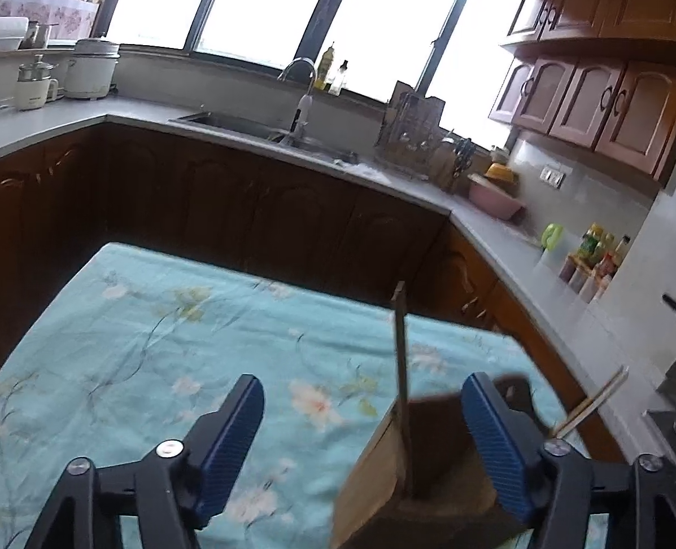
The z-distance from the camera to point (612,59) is 2.6 ft.
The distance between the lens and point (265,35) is 5.1 ft.
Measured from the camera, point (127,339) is 1.1 ft away.
